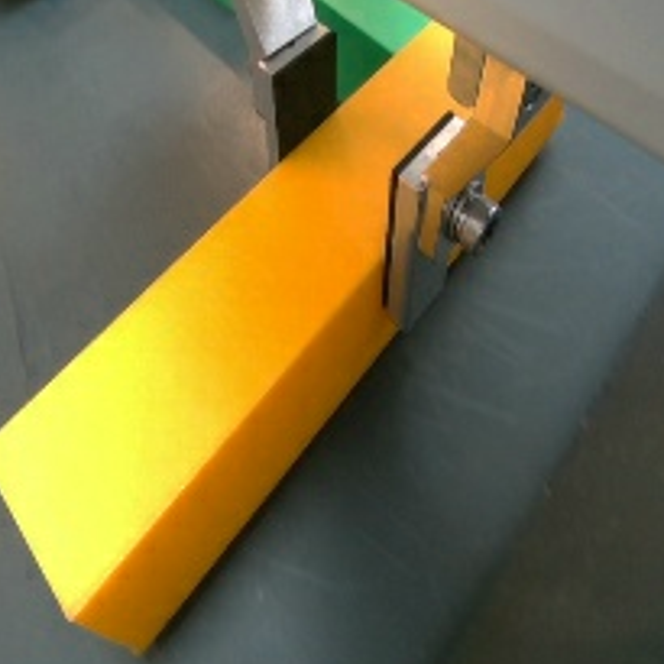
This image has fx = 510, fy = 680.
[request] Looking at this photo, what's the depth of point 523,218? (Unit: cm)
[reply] 18.9
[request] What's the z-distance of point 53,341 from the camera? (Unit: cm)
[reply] 16.5
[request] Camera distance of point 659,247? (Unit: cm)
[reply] 18.4
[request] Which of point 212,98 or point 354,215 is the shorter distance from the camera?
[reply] point 354,215
